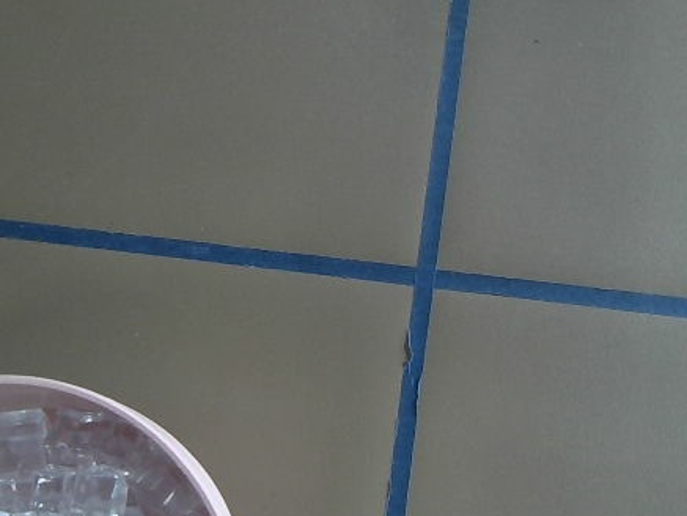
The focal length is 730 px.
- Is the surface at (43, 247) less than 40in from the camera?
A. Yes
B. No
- A.
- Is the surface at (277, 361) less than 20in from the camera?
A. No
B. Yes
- B.
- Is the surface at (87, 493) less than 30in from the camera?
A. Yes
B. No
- A.
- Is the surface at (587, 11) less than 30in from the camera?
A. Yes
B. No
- A.
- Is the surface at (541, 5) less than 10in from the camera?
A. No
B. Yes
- A.
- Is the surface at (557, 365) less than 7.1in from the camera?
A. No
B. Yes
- A.
